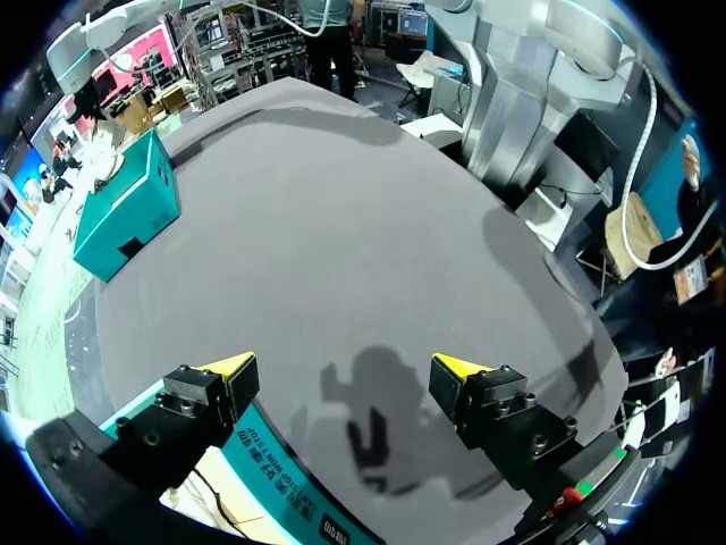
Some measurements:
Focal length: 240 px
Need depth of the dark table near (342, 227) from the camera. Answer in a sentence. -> The dark table near (342, 227) sits about 418 mm away.
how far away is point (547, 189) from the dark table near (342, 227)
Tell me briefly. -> 1038 mm or so.
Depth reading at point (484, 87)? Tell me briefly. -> Maybe 524 mm.
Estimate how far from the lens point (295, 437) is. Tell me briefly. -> Roughly 270 mm from the viewpoint.
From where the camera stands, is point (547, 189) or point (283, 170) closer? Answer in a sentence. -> It looks like point (283, 170) is nearer.
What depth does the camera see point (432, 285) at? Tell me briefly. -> 370 mm or so.
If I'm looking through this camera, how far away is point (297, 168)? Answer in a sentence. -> It's about 493 mm away.
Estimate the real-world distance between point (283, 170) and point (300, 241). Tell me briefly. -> Best guess: 204 mm.
